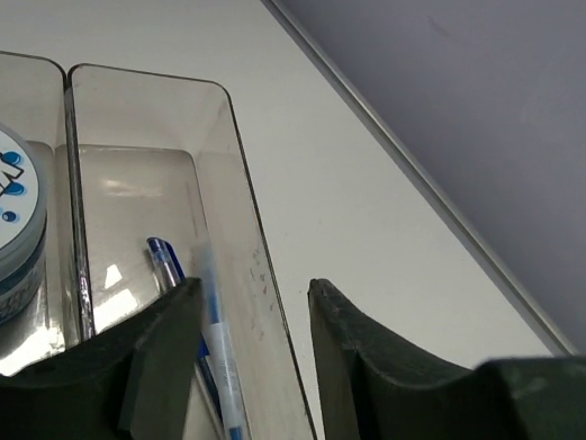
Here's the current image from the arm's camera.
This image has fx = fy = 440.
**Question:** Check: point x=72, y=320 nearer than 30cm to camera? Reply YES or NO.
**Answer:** YES

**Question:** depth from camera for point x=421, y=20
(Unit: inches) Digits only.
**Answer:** 15.1

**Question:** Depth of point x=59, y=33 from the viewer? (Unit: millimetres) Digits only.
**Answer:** 274

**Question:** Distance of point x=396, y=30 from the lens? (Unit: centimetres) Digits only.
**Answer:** 40.0

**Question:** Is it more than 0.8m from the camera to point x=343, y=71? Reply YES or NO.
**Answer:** NO

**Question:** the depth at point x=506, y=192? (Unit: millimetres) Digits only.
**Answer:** 397

